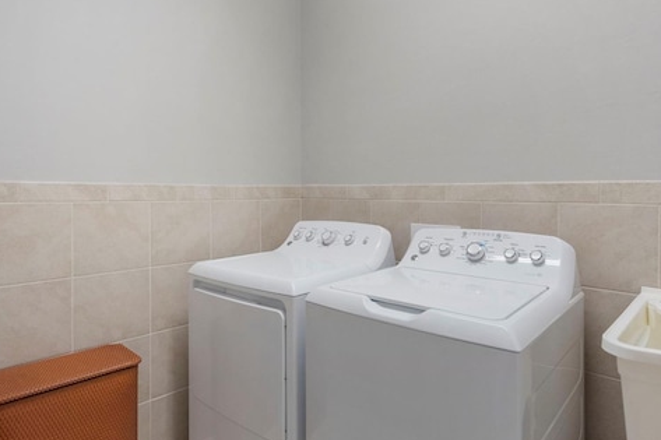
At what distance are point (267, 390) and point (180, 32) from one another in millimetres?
1506

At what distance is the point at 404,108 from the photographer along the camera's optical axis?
177cm

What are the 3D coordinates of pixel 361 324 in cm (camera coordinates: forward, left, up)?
(102, -8, -26)

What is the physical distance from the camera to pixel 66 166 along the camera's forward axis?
1.47 m

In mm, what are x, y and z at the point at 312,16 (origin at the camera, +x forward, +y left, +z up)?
(2177, 99, 1155)

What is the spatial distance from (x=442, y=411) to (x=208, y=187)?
1400 millimetres

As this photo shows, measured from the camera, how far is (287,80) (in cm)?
220

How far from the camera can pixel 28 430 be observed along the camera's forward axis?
3.99 feet

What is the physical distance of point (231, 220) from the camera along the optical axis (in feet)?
6.41

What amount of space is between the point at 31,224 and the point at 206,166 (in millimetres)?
686

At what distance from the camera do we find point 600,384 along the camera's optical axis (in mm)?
1298

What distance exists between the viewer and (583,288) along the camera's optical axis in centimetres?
131

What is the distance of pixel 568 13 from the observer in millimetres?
1286

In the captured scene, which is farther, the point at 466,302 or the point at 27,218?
the point at 27,218

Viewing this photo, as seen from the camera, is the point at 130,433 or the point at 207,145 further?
the point at 207,145

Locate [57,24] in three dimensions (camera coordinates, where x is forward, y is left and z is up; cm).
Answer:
(141, 96, 70)

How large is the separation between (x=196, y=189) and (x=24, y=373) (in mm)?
871

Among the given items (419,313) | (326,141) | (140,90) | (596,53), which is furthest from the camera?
(326,141)

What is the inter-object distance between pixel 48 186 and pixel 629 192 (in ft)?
6.39

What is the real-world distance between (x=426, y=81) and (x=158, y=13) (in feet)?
3.87

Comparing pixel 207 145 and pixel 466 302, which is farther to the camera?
pixel 207 145

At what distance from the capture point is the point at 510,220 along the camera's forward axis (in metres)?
1.47

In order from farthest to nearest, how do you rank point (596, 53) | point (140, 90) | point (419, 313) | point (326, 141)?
point (326, 141)
point (140, 90)
point (596, 53)
point (419, 313)
